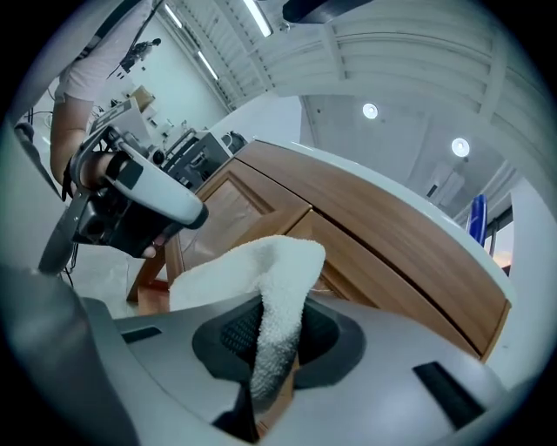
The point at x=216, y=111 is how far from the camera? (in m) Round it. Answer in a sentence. That's 3.4 m.
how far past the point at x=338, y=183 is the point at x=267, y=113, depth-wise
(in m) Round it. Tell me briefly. 2.6 m behind.
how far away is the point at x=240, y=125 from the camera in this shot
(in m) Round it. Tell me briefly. About 2.5 m.
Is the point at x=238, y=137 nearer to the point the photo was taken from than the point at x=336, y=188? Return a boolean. False
